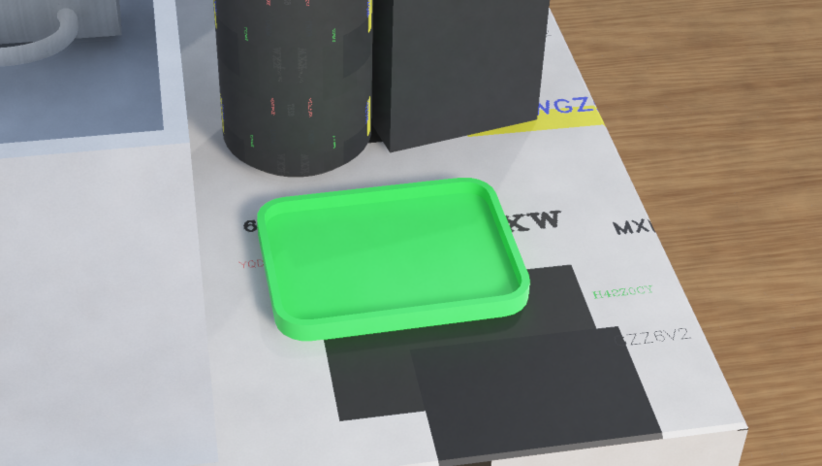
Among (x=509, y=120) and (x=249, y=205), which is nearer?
(x=249, y=205)

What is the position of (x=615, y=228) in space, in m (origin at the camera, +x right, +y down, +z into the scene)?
(0.104, -0.002, 0.735)

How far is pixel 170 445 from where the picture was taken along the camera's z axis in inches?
23.64

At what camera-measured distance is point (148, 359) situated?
0.566 metres

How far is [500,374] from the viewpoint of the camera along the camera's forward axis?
25.82 inches

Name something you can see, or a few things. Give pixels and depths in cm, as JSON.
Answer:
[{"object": "tray", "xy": [390, 258], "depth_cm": 70.8}]

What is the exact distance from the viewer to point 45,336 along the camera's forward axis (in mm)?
548

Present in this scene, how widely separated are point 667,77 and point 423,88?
66.01 inches

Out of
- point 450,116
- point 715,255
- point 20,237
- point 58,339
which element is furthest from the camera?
point 715,255

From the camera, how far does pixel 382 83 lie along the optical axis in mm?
760

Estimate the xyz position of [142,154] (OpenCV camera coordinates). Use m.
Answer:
(-0.093, -0.027, 0.501)

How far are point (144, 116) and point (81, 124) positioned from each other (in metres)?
0.034

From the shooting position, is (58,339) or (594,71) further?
(594,71)

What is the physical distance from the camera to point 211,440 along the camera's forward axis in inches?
23.74

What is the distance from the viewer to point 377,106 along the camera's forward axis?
0.777 m

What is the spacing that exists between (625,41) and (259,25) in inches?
71.73

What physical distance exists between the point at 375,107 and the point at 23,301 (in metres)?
0.290

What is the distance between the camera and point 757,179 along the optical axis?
217.4cm
